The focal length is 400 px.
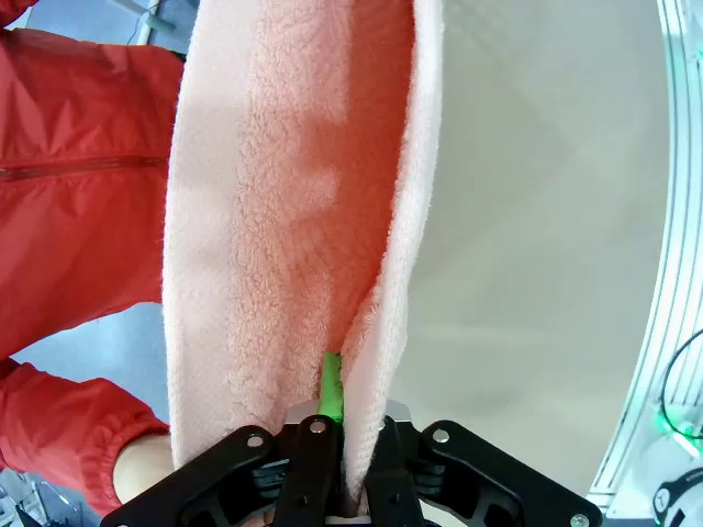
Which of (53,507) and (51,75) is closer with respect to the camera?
(51,75)

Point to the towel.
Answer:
(298, 220)

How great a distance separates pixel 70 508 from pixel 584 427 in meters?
3.45

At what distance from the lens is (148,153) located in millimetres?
410

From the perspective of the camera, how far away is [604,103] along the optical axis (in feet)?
1.22

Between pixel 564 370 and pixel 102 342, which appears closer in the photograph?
pixel 564 370

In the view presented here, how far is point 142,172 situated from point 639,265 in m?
0.59

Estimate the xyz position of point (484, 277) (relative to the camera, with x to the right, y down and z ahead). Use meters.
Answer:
(0.152, 0.008, 0.434)

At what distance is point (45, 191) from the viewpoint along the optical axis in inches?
11.86

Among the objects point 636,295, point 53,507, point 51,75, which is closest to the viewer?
point 51,75

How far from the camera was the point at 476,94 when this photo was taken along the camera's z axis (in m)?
0.41

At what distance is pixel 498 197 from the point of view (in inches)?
16.57

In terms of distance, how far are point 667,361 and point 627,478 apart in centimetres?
22.5

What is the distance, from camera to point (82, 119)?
1.054 feet

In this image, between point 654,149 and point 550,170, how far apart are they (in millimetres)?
144

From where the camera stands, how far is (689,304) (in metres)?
0.48

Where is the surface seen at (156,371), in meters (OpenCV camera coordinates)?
(-0.920, 0.483, 1.699)

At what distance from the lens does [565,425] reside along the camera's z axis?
42.2cm
